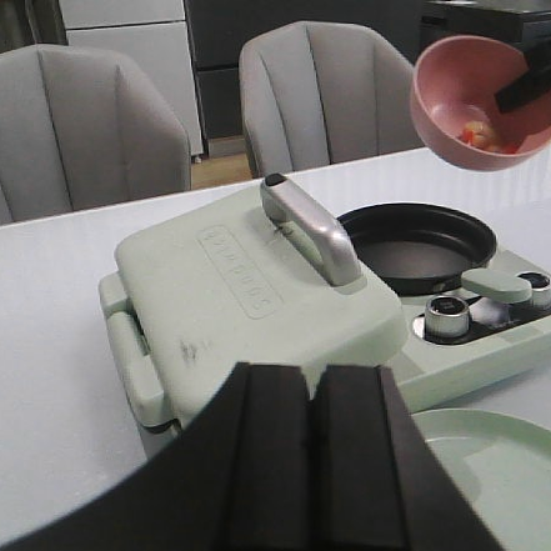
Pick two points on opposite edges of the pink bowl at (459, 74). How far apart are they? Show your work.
True size: about 12.6 cm
Opposite edges: (428, 47), (525, 158)
Apparent size = sqrt((525 - 428)^2 + (158 - 47)^2) = 147 px
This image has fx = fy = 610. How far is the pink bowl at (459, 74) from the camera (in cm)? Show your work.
Depth = focal length * true size / apparent size = 610 * 12.6 / 147 = 52.3 cm
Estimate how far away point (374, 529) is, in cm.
7.1
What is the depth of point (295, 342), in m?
0.392
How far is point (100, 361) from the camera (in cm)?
56.2
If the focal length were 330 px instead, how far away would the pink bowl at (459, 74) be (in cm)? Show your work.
Depth = focal length * true size / apparent size = 330 * 12.6 / 147 = 28.3 cm
